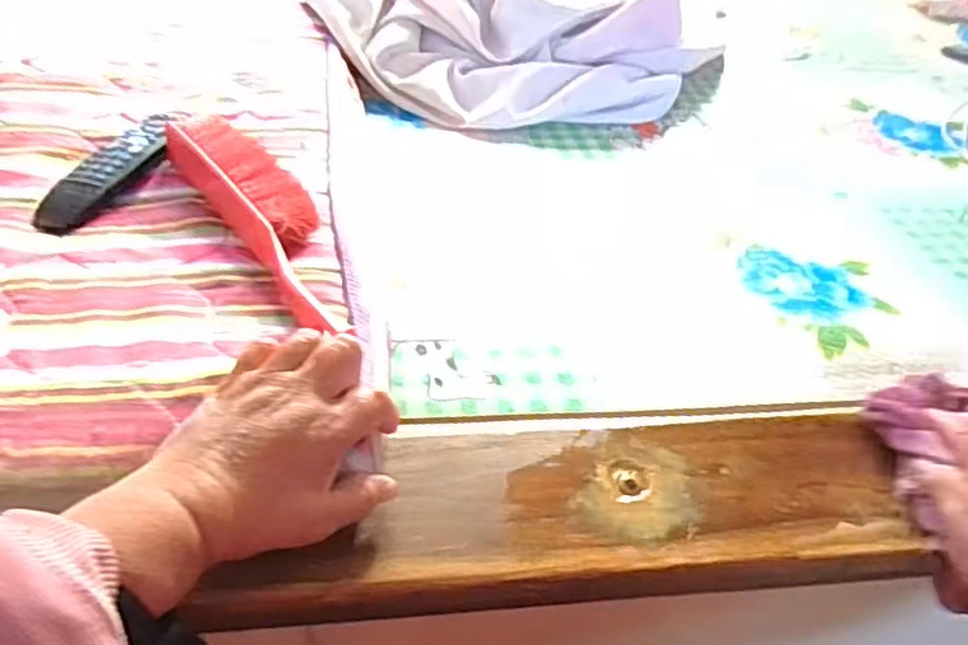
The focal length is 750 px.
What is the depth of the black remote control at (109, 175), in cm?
63.4
